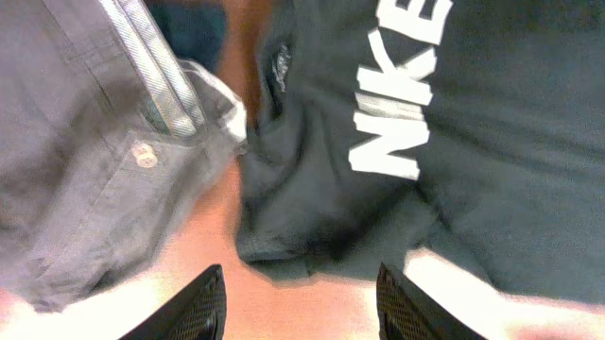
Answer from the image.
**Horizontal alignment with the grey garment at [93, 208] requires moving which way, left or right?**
left

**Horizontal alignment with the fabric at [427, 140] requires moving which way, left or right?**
right

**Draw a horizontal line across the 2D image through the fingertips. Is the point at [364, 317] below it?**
yes

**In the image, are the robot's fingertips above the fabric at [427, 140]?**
no

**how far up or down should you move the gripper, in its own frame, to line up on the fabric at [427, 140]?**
down by 2.3 inches

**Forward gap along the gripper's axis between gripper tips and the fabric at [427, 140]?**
approximately 11.0 inches

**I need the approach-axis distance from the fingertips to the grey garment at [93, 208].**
approximately 5.2 inches

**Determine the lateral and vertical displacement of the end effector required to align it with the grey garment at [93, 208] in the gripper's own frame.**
left by 6.5 inches / down by 2.4 inches

